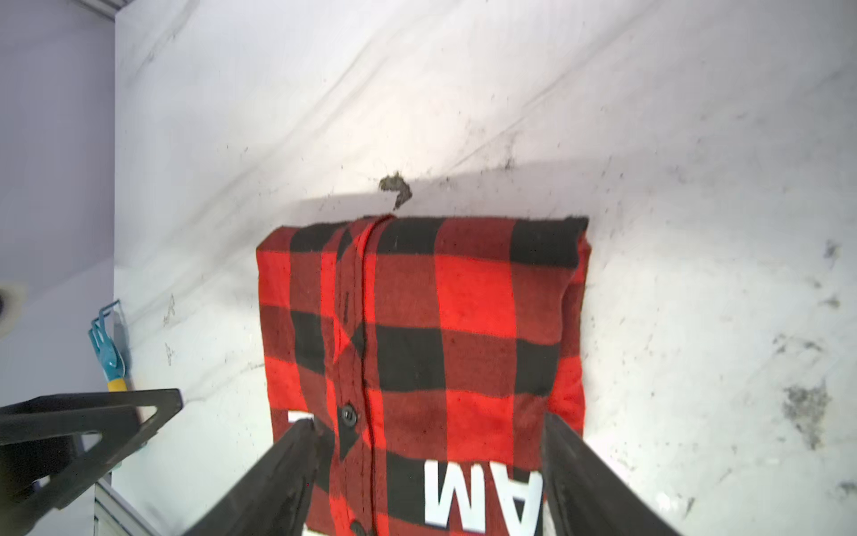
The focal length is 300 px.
1. If the gripper's lateral error is its position minus the black button at (x=349, y=414)'s, with rightward positive in the camera view, is that error positive or negative?
A: positive
B: negative
A
2. If the photo were read like a map with north at the top, which of the black button at (x=349, y=414) or the white letter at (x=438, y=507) would be further south?
A: the black button
B: the white letter
B
